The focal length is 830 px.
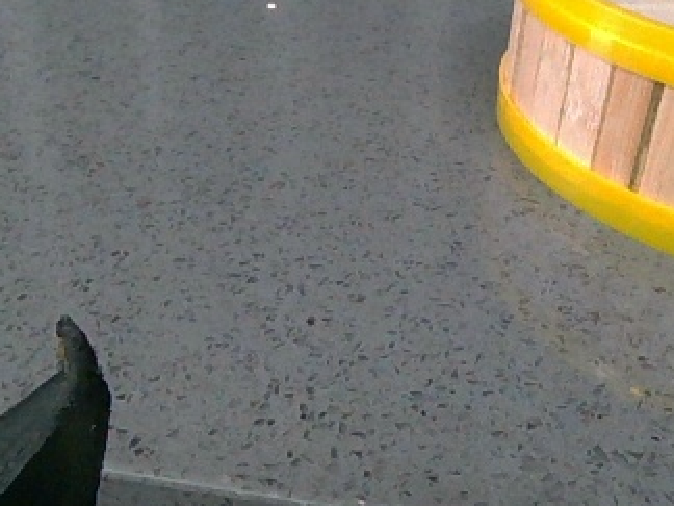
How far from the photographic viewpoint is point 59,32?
0.395 metres

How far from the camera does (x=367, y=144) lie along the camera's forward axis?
30.6 centimetres

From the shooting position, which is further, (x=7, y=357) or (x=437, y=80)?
(x=437, y=80)

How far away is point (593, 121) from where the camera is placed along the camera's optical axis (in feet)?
0.844

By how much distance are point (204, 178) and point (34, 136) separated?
0.071 meters

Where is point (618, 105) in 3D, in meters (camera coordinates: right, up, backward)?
(0.085, 0.045, -0.246)

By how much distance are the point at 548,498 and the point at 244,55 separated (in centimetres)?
26.1

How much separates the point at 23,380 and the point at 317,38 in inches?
9.67

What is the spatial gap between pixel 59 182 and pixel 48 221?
25mm

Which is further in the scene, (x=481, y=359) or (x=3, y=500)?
(x=481, y=359)

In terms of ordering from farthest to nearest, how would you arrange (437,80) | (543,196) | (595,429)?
(437,80) > (543,196) > (595,429)

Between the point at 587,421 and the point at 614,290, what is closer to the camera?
the point at 587,421

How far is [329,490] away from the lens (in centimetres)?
17.8

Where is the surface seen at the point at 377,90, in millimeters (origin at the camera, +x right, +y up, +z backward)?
(17, 69, -348)

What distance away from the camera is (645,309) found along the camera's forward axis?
0.230 metres

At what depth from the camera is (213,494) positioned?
7.07 inches

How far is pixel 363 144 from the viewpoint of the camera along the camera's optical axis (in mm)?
306

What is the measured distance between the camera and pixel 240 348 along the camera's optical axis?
21.4 centimetres

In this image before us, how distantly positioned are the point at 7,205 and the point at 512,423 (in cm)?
17.1

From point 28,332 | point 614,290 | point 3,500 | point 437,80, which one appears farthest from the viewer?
point 437,80

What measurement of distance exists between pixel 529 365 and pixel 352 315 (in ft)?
0.159

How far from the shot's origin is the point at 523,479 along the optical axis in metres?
0.181

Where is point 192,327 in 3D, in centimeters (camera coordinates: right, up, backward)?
(-3.8, -1.9, -21.9)
